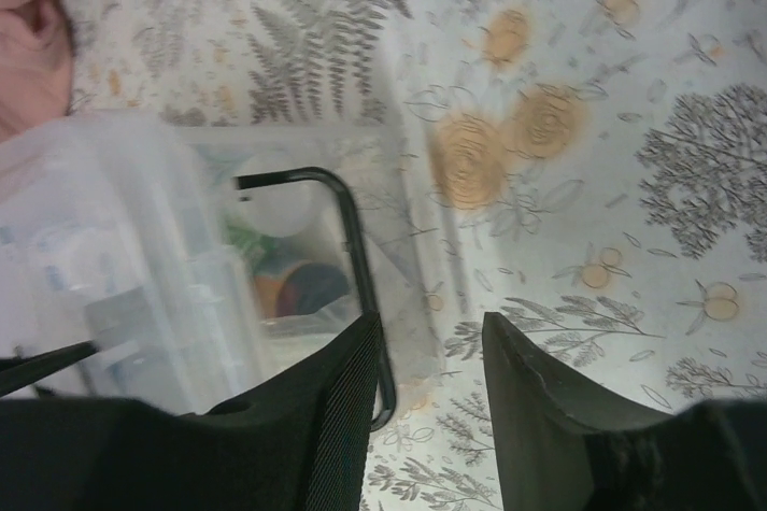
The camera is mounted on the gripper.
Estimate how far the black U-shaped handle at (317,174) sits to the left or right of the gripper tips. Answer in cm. About 4.4cm left.
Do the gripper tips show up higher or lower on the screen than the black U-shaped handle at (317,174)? The gripper tips are lower in the picture.
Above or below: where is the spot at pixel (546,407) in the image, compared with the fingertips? In the image, the spot at pixel (546,407) is below the fingertips.
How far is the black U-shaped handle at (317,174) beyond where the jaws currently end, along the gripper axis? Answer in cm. That'd be 6.0cm.
